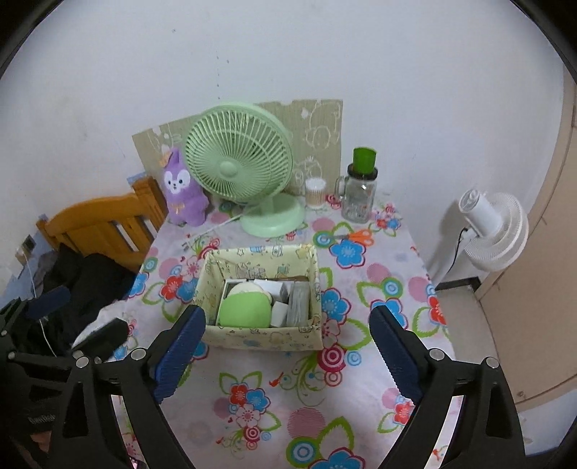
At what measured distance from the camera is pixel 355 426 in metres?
0.25

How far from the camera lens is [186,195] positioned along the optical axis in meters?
0.55

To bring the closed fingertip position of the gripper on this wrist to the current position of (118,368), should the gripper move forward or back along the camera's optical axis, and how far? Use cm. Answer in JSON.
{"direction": "back", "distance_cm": 7.1}

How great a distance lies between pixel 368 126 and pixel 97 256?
1205mm

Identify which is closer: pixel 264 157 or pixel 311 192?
pixel 264 157

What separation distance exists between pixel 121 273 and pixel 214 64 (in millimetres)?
932

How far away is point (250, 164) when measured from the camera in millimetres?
357

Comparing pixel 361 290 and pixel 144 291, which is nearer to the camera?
pixel 361 290

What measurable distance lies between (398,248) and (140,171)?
2.577 ft

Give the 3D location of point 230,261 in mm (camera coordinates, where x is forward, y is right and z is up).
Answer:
(404, -105, -27)

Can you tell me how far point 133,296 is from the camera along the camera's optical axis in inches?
17.73

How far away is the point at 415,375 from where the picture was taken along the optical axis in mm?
64

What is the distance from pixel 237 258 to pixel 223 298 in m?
0.09

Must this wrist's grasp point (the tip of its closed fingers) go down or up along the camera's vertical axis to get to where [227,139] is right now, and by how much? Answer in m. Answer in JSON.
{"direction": "up", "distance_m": 0.211}

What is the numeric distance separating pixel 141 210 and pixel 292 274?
57.4cm

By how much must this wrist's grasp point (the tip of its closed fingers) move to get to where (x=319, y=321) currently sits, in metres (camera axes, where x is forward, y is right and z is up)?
(0.155, 0.042, -0.064)

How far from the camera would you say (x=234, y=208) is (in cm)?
64.5

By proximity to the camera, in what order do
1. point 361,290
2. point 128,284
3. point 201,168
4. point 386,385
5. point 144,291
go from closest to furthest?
point 386,385 < point 201,168 < point 361,290 < point 144,291 < point 128,284

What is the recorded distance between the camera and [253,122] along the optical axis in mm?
311

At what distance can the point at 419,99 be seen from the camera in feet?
1.38

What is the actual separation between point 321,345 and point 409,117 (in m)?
0.60

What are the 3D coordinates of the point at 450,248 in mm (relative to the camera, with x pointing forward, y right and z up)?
(844, 771, -7)

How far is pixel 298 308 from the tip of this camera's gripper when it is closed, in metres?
0.23

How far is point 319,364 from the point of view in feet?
1.09

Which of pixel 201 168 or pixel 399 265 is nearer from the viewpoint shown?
pixel 201 168

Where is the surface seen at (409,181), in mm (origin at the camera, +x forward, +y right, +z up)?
(618, 397, 212)

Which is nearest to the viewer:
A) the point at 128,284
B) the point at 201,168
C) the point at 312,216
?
the point at 201,168
